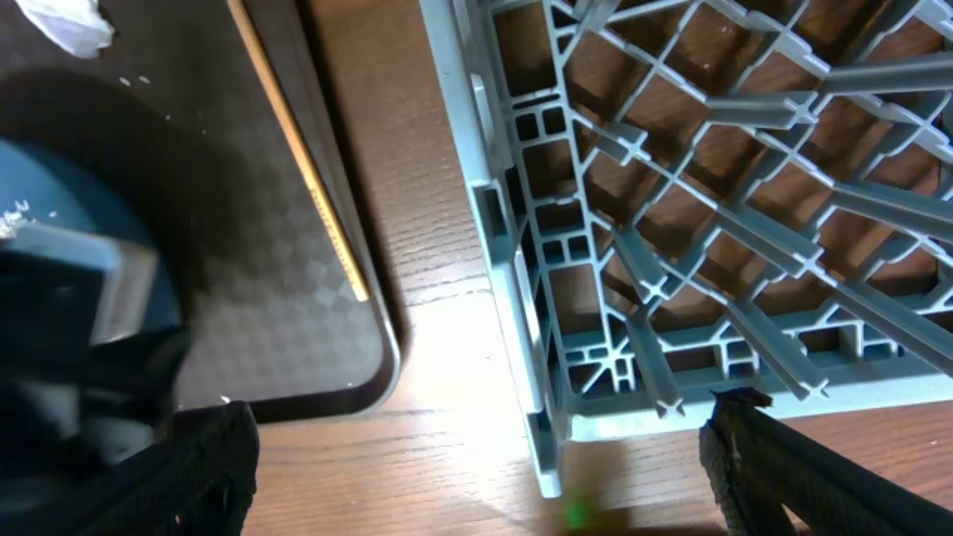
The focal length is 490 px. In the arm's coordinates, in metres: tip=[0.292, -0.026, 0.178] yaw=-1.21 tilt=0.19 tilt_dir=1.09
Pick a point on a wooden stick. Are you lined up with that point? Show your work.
Wooden stick: pixel (253, 45)
Going straight down, the gripper lands at: (503, 291)
Error right in the picture: about -0.143 m
Error up in the picture: about 0.101 m
Picture right, in the arm's axes = (cos(yaw), sin(yaw)) = (cos(-1.21), sin(-1.21)) = (0.353, -0.936)
Picture up, in the arm's axes = (-sin(yaw), cos(yaw)) = (0.936, 0.353)
Move = error right * picture right + error up * picture up = -0.143 * (0.353, -0.936) + 0.101 * (0.936, 0.353) = (0.044, 0.170) m
Target = tip + move = (0.292, -0.026) + (0.044, 0.170) = (0.336, 0.144) m
Distance to move = sqrt(0.044^2 + 0.170^2) = 0.176 m
Lined up (within 0.02 m)? 0.176 >= 0.02, so no
